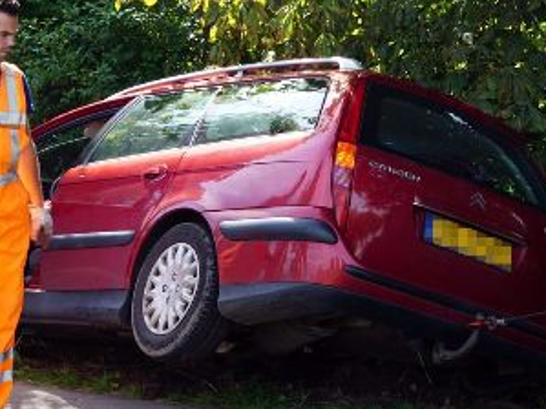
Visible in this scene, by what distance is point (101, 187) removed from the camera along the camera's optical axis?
26.0 ft

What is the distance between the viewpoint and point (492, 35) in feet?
27.2

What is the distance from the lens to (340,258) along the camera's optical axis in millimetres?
6330

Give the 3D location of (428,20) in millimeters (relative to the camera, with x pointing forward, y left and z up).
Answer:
(8866, -973, 1150)

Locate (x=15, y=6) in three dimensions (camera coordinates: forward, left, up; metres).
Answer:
(6.09, 1.10, 0.85)

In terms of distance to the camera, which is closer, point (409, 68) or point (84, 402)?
point (84, 402)

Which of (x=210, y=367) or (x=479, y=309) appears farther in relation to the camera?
(x=210, y=367)

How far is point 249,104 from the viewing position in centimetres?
728

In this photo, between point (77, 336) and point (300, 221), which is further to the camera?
point (77, 336)

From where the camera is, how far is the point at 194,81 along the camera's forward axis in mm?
7938

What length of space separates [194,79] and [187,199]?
1077mm

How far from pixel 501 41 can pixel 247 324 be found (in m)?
2.64

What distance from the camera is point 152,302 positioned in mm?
7207

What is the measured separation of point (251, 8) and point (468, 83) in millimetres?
1688

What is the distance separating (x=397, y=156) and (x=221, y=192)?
2.96ft

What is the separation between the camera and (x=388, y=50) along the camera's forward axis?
29.8ft

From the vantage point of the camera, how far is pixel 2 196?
5.98 m

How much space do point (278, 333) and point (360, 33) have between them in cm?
299

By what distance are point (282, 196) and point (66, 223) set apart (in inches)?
75.8

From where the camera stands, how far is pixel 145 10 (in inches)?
439

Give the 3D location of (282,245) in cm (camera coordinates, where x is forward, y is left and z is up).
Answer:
(651, -4, -19)
